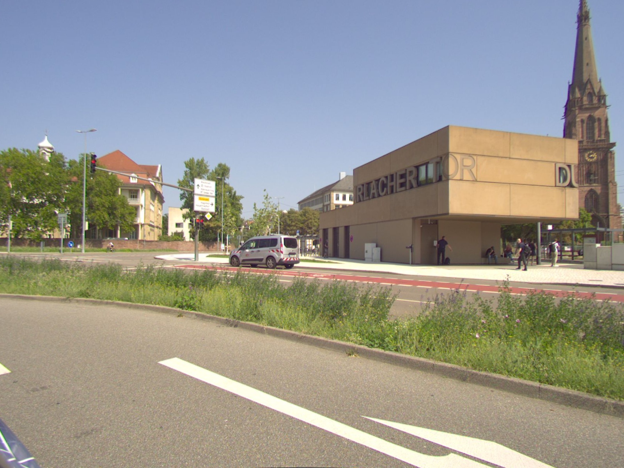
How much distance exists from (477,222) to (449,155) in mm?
6762

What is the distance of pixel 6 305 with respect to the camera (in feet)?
29.7

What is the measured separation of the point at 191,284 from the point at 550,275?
1805 centimetres

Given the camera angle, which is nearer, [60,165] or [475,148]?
[475,148]

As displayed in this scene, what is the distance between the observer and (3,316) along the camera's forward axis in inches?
301

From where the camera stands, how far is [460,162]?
21197 mm

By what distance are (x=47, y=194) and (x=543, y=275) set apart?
80.6 m

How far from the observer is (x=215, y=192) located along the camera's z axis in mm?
29934

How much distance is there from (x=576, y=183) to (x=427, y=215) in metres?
9.28

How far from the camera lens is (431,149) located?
888 inches

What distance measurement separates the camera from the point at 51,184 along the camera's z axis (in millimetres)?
72724

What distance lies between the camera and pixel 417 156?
23.8m

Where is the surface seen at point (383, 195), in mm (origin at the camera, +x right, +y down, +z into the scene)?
(5133, -2679, 28212)

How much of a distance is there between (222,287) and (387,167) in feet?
69.3

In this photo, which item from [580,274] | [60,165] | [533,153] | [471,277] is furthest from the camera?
[60,165]

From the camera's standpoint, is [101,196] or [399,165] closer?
[399,165]

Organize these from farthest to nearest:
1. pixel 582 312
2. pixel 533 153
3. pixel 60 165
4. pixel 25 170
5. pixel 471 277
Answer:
pixel 60 165 → pixel 25 170 → pixel 533 153 → pixel 471 277 → pixel 582 312

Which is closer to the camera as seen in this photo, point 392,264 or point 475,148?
point 475,148

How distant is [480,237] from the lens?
25709 millimetres

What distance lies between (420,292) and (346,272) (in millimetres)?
8662

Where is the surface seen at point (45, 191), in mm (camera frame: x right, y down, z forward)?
(-50036, -7735, 71760)

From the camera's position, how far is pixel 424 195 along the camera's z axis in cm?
2309

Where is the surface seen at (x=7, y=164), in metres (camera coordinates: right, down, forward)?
(-56.19, -12.45, 70.64)
